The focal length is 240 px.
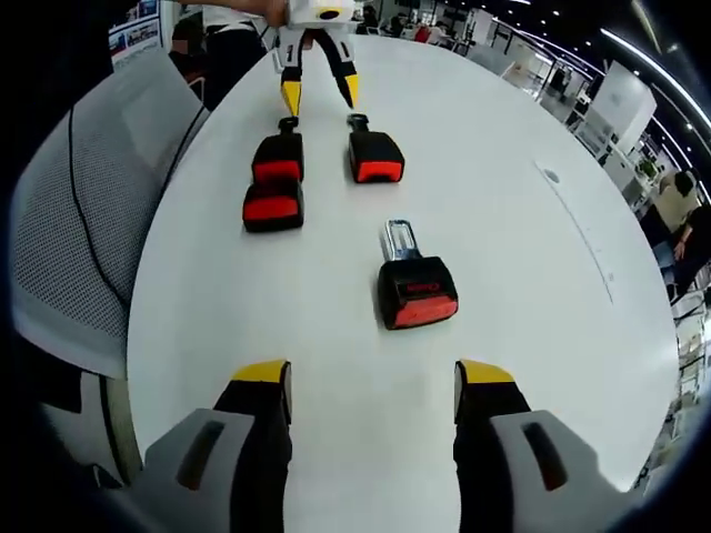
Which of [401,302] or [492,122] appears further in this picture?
[492,122]

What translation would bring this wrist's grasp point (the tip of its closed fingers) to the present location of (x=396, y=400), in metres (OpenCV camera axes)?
(0.018, 0.030, 0.016)

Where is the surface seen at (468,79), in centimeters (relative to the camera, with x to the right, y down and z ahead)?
(36.4, -64.2, 56.7)

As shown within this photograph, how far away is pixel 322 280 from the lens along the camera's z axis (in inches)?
7.04

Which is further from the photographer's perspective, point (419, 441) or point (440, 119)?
point (440, 119)

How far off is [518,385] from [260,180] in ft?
0.985

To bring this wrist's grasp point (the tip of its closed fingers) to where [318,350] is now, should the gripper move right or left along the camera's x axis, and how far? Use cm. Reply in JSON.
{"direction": "left", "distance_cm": 3.5}

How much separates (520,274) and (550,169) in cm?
34.0

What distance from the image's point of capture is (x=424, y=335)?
0.544 ft

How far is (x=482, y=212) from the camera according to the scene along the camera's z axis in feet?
0.783

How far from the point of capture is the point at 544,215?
0.261 meters

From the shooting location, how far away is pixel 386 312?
16.0 cm

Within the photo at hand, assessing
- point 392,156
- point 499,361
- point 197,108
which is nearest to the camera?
point 499,361

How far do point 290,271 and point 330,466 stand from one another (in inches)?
5.88

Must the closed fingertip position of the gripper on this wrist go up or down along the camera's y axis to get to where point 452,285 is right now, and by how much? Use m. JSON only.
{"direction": "up", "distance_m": 0.047}

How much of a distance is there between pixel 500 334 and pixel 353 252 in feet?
0.475

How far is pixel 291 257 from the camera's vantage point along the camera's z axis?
7.31 inches

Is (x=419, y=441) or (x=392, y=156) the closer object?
(x=419, y=441)

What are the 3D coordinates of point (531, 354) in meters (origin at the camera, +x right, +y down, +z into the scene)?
(0.153, 0.082, 0.163)

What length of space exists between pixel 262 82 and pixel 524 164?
1.933ft

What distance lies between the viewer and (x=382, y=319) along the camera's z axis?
0.169 meters

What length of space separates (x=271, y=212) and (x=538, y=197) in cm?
36.5

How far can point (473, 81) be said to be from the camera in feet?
1.857

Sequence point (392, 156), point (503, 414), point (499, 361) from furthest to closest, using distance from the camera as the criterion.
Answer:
point (392, 156)
point (499, 361)
point (503, 414)

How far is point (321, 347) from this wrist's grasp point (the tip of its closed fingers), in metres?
0.044

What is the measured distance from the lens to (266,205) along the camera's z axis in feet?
0.577

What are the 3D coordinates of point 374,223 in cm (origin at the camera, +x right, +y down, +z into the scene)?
(1.1, -3.7, 21.1)
